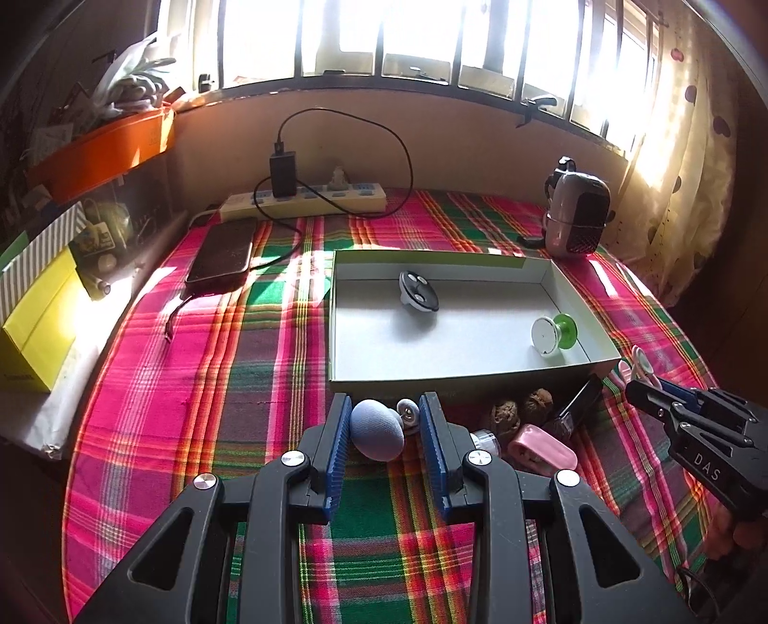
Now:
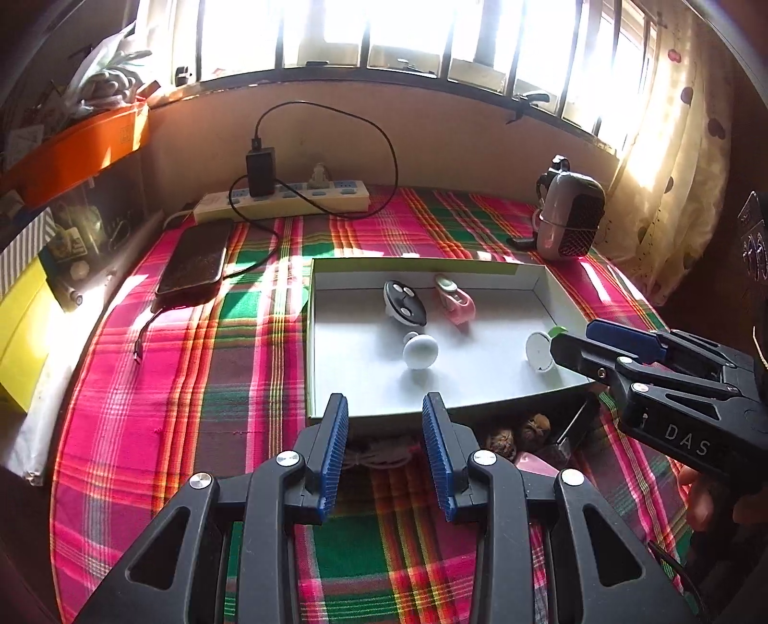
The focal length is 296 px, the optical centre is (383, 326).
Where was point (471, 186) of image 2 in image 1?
[484, 189]
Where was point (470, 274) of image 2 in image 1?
[480, 267]
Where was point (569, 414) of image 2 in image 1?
[571, 389]
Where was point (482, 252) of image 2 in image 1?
[492, 248]
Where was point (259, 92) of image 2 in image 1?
[280, 99]
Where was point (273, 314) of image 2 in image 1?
[297, 301]
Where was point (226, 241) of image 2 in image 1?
[252, 237]
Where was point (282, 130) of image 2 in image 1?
[302, 135]
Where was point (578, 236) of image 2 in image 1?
[585, 233]
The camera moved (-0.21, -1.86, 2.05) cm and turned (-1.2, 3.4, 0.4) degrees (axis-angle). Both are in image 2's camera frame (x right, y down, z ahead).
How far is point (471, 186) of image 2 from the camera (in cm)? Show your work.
Same point in image 1: (484, 189)
Lens distortion: too large to triangulate
Depth ≈ 53.0 cm
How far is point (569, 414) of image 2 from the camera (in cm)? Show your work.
Same point in image 1: (571, 389)
Lens distortion: too large to triangulate
Depth ≈ 19.5 cm
